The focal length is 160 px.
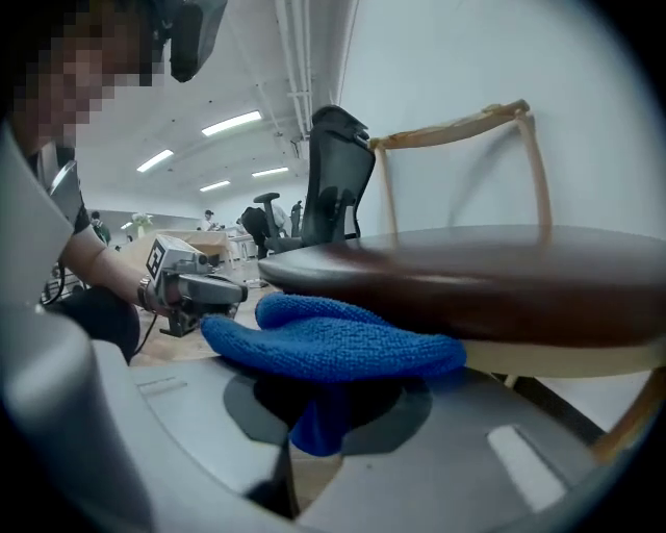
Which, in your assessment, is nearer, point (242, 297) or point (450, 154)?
point (242, 297)

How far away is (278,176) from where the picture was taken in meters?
4.629

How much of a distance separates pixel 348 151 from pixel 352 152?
1.09 inches

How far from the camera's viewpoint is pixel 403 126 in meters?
0.569

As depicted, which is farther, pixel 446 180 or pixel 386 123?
pixel 386 123

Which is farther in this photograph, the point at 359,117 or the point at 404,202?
the point at 359,117

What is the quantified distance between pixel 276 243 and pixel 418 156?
0.849 metres

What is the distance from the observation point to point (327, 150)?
0.618 metres

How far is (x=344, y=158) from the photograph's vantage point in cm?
68.9

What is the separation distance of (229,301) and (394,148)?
1.598 feet

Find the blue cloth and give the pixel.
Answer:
(334, 338)

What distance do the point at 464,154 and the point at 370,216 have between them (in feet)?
3.100

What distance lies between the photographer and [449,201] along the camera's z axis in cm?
44.1

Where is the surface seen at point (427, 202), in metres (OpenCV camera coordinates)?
(0.379, -0.242, 0.559)

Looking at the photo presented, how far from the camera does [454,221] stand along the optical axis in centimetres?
43.7

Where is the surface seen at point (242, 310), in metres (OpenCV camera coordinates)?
(-0.694, 0.372, 1.081)

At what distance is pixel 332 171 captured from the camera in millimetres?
692

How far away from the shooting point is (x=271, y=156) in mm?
4222
